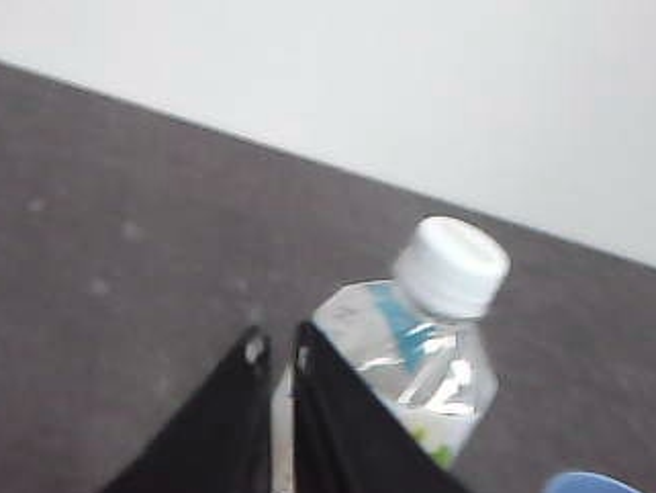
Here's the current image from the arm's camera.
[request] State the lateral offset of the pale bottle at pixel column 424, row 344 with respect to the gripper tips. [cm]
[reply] Taken left-right from the claw, the pale bottle at pixel column 424, row 344 is located 4.2 cm right.
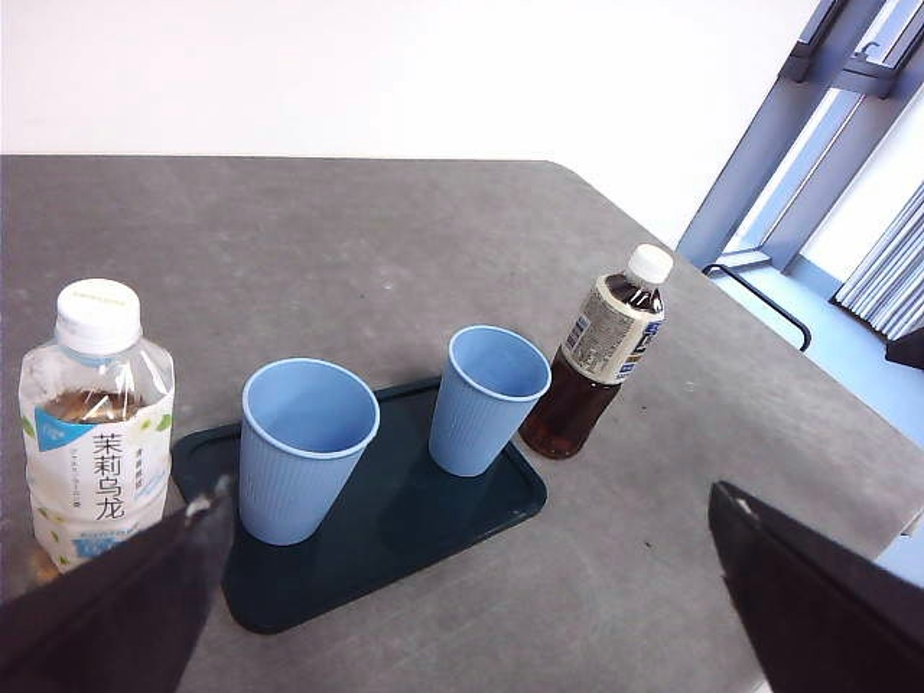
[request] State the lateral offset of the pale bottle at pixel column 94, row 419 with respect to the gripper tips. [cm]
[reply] Taken left-right from the claw, the pale bottle at pixel column 94, row 419 is located 16.0 cm left.
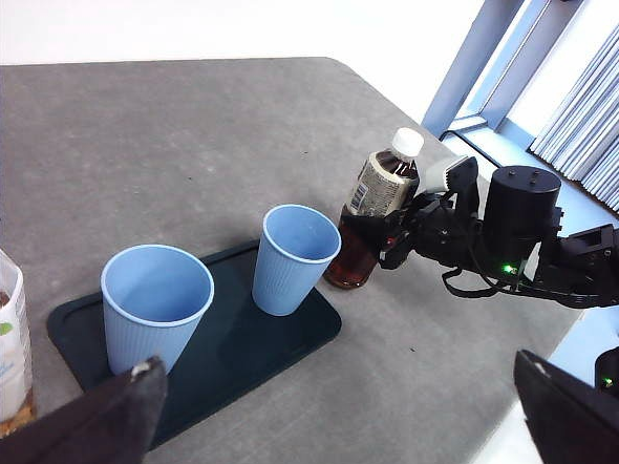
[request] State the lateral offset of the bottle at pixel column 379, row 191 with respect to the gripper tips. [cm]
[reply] Taken left-right from the claw, the bottle at pixel column 379, row 191 is located 4.1 cm right.
